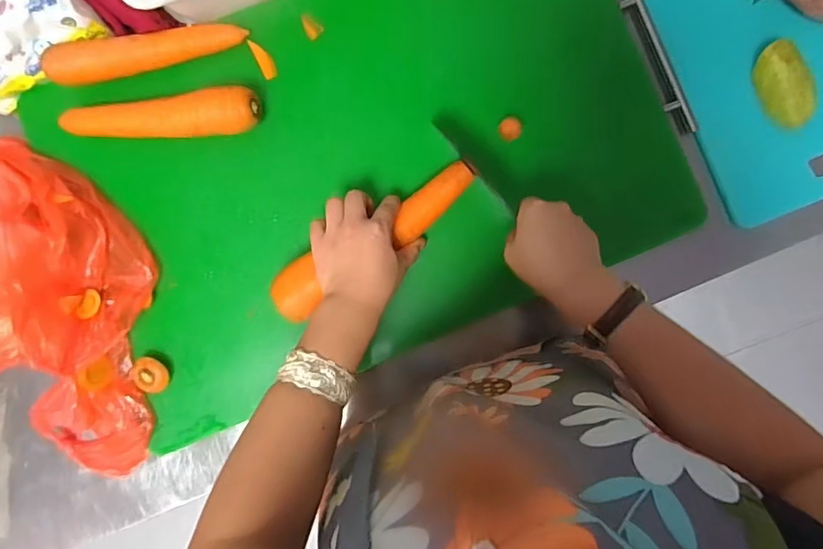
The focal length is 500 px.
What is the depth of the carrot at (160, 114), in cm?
50.5
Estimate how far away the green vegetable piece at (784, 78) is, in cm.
55.3
